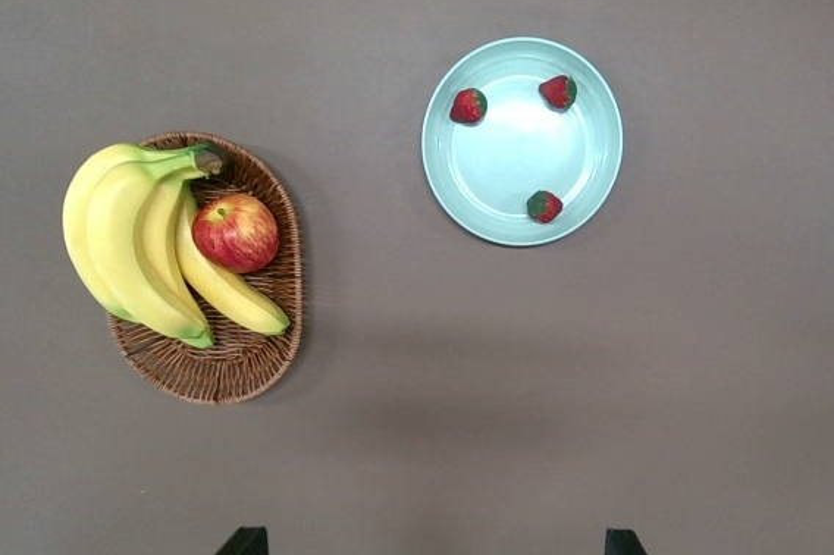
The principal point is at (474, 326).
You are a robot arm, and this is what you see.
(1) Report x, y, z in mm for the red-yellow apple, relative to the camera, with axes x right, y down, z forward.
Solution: (-225, -86, 530)
